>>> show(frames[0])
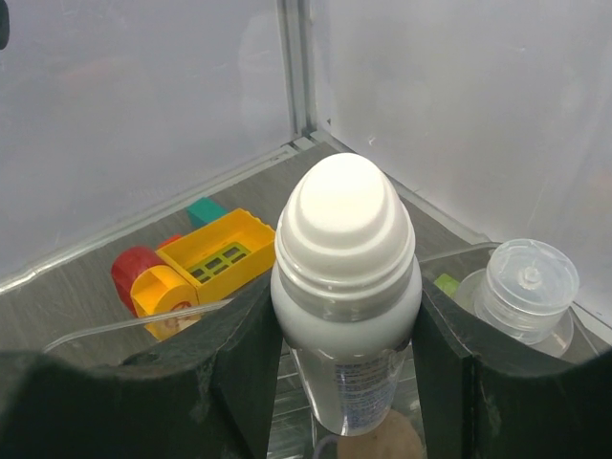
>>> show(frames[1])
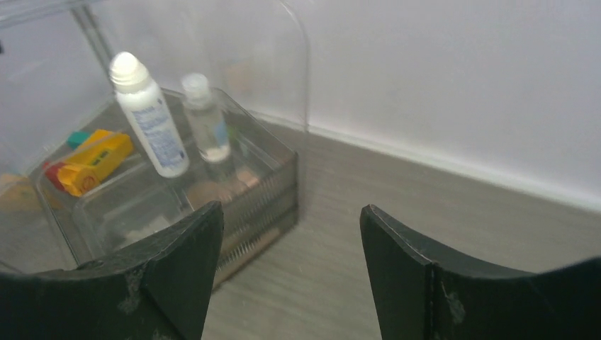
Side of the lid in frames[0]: right.
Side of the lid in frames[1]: left.
